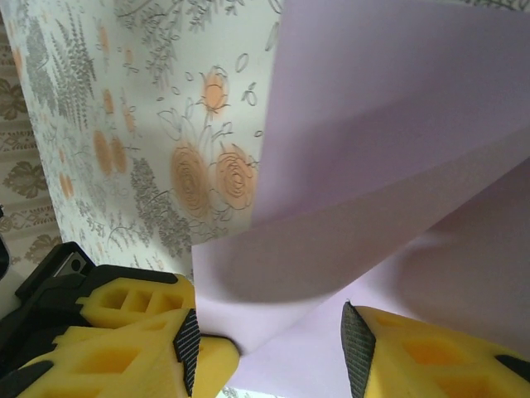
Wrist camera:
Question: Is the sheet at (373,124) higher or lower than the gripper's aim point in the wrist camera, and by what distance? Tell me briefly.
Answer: 5.2 cm up relative to the gripper axis.

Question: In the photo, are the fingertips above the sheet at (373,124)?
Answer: No.

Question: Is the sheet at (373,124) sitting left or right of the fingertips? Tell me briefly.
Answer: Should be right.

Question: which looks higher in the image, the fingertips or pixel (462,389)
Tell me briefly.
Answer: The fingertips are higher in the image.

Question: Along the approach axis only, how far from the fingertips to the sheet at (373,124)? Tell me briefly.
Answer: About 2.0 cm along the axis.

